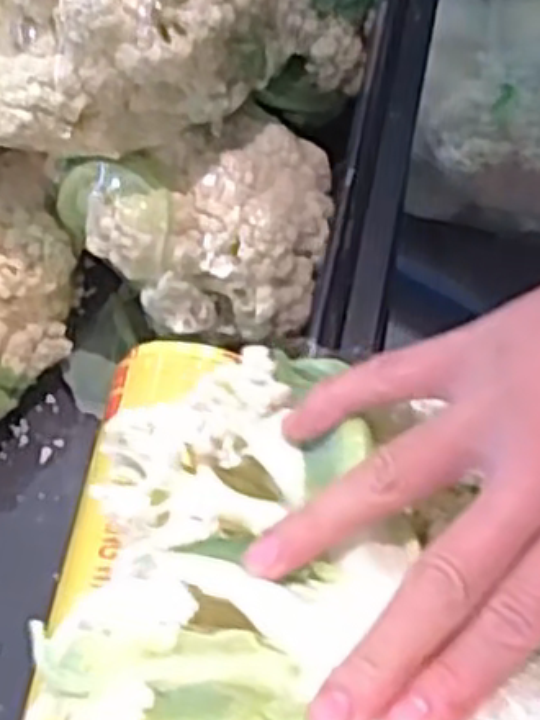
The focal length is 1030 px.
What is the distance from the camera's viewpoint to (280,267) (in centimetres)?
53.7

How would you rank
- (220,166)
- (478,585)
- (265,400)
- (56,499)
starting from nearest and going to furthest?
1. (478,585)
2. (265,400)
3. (220,166)
4. (56,499)

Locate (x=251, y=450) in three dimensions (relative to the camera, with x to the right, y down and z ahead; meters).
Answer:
(-0.006, 0.029, 0.338)

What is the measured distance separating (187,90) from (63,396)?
21.4cm

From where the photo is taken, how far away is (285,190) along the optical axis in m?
0.555

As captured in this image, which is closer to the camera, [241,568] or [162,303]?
[241,568]

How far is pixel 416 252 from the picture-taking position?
1.341 metres

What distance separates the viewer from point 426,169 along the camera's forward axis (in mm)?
1134

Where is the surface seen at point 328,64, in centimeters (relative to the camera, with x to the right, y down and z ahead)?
(3.3, -17.0, 58.3)

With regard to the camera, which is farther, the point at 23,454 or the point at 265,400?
the point at 23,454

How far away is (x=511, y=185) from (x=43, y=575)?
69.6cm

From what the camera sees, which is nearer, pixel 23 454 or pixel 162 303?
pixel 162 303

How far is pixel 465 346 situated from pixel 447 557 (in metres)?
0.064

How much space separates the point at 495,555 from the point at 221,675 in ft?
0.270

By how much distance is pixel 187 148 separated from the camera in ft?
1.748

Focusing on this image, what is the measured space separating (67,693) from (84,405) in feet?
1.092

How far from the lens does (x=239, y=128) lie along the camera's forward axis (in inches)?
21.87

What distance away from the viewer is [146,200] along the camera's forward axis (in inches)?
20.44

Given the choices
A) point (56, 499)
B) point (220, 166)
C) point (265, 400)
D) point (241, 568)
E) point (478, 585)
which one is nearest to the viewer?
point (478, 585)

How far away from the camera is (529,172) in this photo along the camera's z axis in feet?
3.410

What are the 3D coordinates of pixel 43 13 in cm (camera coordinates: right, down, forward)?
(-10.0, -15.2, 44.4)

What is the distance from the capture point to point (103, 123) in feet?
1.566

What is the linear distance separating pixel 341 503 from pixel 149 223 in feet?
0.838
